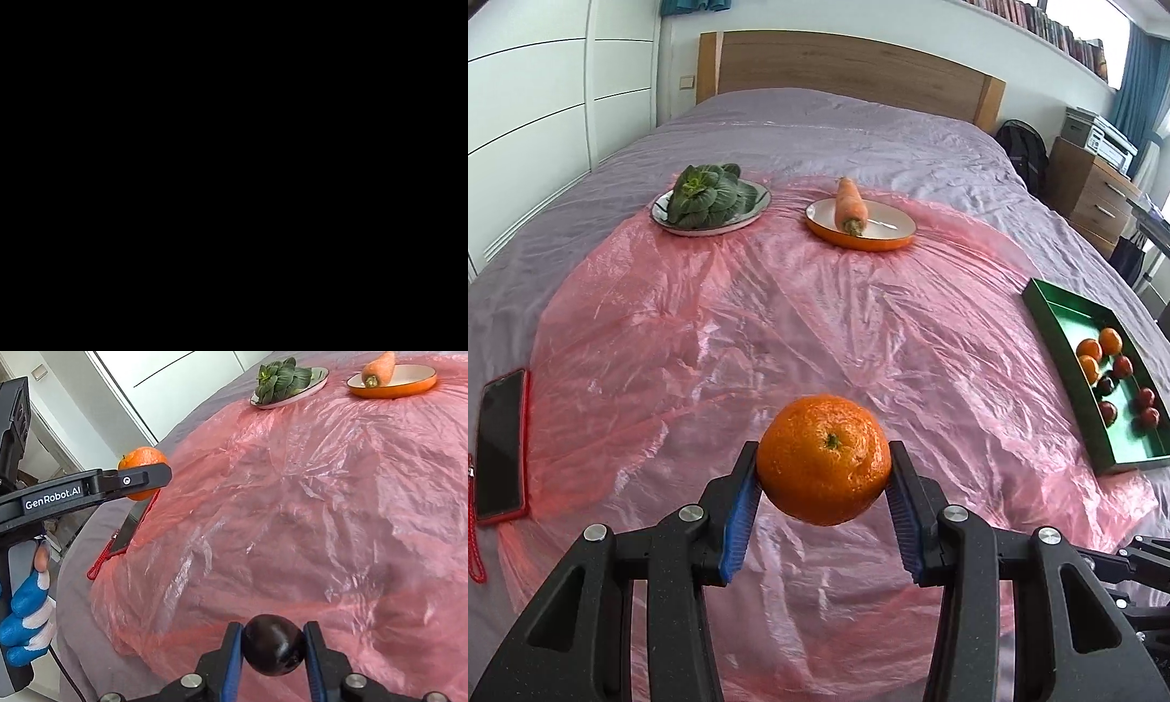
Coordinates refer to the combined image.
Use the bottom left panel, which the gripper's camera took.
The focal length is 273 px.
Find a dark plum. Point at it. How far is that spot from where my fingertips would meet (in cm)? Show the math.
Where the fingertips would meet: pixel (274, 634), depth ~ 12.9 cm
Dark plum: pixel (274, 651), depth ~ 10.2 cm
Forward = object depth - fingertip depth = 10.2 - 12.9 = -2.7 cm
Right of the fingertips ~ 0.0 cm
Down from the fingertips ~ -0.1 cm
Distance = sqrt(forward**2 + right**2 + down**2) = sqrt((-2.7)**2 + 0.0**2 + (-0.1)**2) = 2.7 cm
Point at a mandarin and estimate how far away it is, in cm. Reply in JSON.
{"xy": [139, 460], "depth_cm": 18.0}
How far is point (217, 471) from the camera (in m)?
0.39
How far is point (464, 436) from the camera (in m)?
0.22
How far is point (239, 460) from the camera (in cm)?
38.5
